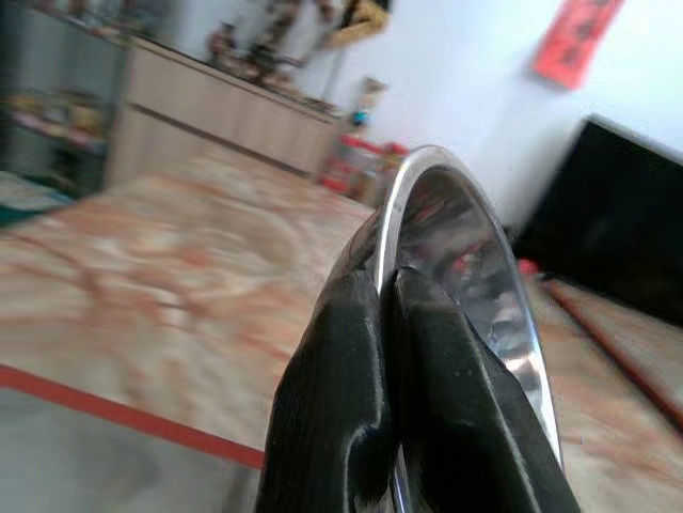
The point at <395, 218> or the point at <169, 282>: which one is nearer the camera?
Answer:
the point at <395, 218>
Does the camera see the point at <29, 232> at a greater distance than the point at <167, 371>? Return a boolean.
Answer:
true
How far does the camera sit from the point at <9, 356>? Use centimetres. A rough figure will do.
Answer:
28cm
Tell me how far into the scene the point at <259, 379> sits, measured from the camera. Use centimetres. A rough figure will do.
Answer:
35cm
